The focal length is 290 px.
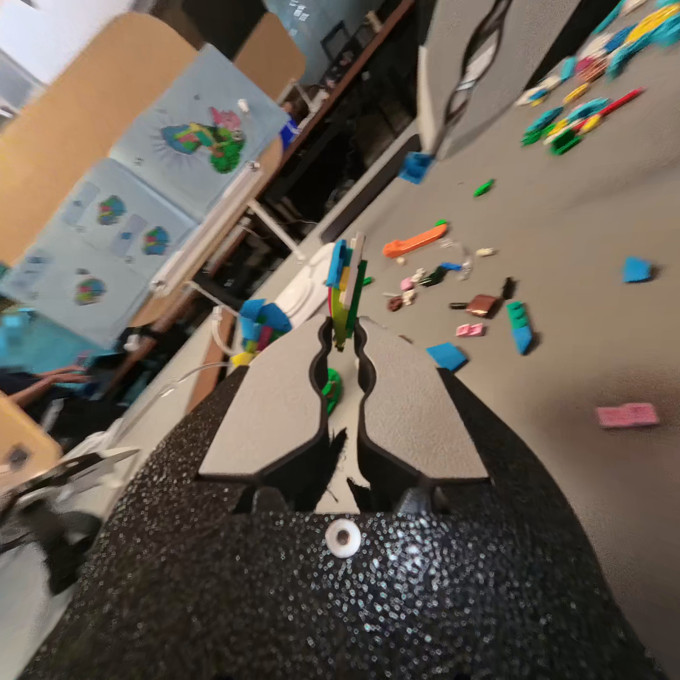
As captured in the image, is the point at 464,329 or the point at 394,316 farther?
the point at 394,316

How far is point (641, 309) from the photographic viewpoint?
5.37 inches

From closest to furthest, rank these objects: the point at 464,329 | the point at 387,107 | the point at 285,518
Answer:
the point at 285,518 < the point at 464,329 < the point at 387,107

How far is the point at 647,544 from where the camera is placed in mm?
98

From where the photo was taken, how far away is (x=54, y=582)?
29.9 centimetres

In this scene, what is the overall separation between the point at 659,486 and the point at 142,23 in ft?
2.00

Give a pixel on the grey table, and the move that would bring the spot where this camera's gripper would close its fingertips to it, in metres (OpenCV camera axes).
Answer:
(551, 368), offset (0.111, 0.024, 0.006)

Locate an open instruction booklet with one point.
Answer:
(154, 176)

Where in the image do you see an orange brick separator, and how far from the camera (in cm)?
(414, 243), 30.4 cm

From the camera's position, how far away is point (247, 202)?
38.4 centimetres

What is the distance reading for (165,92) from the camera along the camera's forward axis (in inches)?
13.78

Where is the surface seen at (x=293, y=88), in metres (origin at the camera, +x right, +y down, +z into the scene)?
(-0.225, -1.215, 1.376)

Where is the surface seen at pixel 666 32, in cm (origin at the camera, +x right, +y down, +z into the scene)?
(24.3, -22.9, 21.2)

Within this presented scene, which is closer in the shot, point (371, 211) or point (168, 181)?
point (168, 181)

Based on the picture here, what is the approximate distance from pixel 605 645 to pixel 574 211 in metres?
0.23

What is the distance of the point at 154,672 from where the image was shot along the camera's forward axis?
1.44 inches

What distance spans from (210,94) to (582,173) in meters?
0.42

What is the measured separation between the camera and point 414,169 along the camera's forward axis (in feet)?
0.65

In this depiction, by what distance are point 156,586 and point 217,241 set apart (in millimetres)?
396

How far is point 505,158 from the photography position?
11.16 inches
